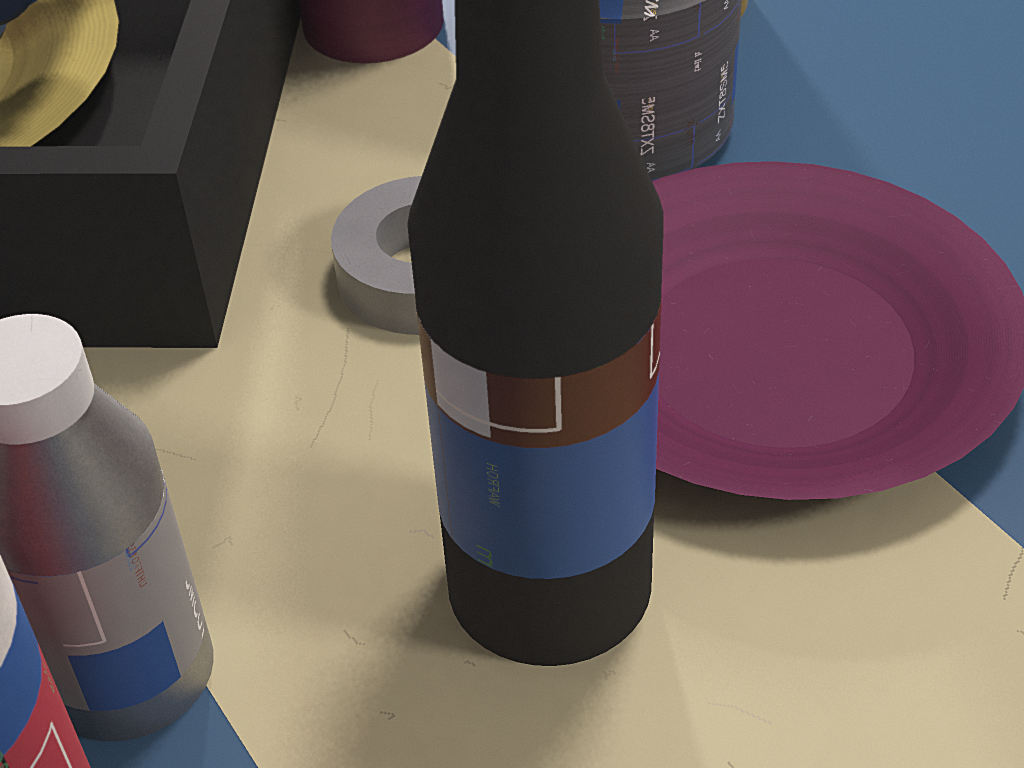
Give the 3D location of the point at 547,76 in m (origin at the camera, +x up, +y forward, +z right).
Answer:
(0.063, 0.334, 0.007)

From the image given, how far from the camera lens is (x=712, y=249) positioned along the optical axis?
1.867 feet

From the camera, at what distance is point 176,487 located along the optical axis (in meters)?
0.511

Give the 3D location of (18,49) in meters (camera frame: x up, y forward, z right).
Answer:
(0.138, 0.673, -0.204)

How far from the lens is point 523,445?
0.393m

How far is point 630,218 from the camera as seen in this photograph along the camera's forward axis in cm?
36.2

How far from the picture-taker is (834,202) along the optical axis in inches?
22.52

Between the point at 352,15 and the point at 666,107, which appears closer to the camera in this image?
the point at 666,107

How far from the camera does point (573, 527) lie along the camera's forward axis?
0.416 metres

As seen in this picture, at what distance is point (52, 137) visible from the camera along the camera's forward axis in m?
0.638

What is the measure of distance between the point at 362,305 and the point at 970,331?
0.202 meters

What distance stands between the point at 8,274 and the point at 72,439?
6.83 inches

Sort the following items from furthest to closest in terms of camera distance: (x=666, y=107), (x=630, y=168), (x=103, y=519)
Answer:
1. (x=666, y=107)
2. (x=103, y=519)
3. (x=630, y=168)

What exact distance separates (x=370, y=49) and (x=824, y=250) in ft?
0.700

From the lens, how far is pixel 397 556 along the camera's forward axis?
0.488 metres

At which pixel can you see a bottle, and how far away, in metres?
(94, 541), 0.390 metres

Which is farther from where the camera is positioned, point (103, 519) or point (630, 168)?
point (103, 519)

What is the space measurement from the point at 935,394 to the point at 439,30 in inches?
11.04
